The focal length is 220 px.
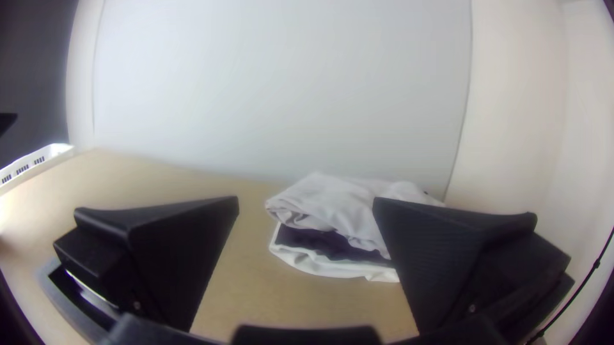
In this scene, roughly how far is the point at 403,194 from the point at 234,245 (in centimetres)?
31.6

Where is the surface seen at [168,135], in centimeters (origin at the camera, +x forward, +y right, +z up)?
(78.4, -58.0, 4.5)

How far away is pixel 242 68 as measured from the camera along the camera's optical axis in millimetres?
693

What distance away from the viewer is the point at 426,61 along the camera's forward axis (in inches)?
25.28

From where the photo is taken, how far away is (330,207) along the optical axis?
0.325 metres

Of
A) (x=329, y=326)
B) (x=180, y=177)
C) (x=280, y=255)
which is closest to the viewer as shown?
(x=329, y=326)

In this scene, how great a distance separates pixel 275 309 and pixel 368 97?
643mm

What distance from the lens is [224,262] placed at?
11.60 inches

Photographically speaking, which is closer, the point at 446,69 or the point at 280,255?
the point at 280,255

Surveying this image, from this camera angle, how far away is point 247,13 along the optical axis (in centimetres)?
64.0

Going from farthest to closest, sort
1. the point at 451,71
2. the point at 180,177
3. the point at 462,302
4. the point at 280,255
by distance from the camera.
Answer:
the point at 451,71 > the point at 180,177 > the point at 280,255 > the point at 462,302

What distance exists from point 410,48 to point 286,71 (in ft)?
1.417

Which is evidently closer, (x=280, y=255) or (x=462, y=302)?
(x=462, y=302)

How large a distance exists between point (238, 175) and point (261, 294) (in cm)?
59.4

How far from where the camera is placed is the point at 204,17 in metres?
0.649

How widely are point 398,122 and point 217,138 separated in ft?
2.141

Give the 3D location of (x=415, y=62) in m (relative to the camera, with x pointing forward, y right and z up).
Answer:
(0.647, 0.367, 0.285)

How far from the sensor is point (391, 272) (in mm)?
275

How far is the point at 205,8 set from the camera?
64.0 cm

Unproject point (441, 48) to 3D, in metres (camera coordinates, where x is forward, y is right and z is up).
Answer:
(0.623, 0.479, 0.350)

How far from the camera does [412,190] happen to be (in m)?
0.378

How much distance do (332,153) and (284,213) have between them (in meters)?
0.433

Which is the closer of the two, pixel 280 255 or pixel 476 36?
pixel 280 255
